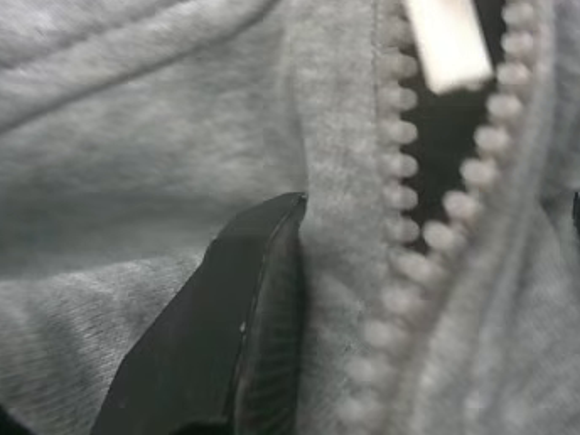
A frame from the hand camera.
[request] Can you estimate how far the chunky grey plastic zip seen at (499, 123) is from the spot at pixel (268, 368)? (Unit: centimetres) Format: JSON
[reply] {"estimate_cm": 4.0}
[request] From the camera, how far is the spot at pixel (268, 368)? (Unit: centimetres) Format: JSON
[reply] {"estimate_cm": 7.0}
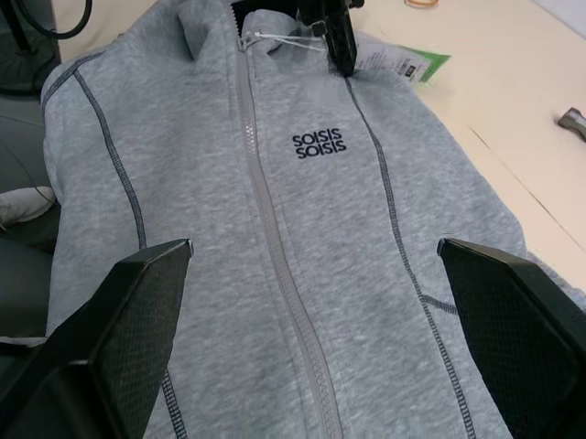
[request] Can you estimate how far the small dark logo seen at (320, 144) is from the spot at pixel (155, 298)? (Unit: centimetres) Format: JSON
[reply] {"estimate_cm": 23.1}
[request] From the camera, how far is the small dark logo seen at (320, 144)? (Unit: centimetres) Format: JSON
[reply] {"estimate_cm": 28.7}
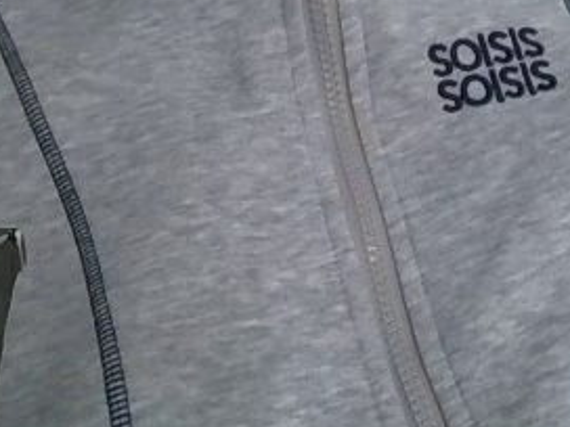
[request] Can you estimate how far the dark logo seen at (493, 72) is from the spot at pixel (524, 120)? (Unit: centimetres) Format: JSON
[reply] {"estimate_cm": 2.3}
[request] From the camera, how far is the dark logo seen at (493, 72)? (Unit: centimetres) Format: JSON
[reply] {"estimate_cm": 29.2}
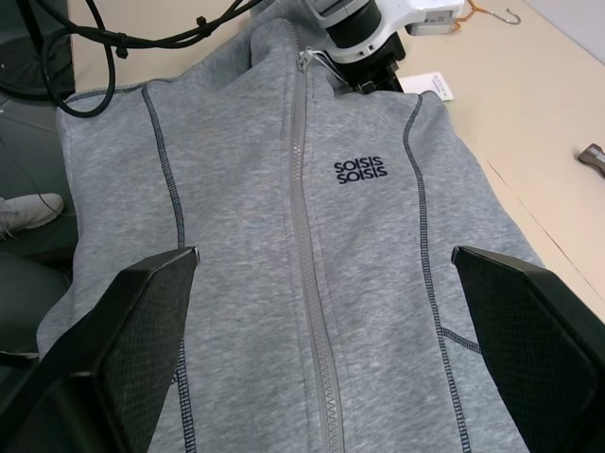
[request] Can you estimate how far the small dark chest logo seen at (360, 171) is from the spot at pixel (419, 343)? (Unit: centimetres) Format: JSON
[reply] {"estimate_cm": 14.1}
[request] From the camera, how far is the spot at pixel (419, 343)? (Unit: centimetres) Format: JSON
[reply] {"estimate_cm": 23.3}
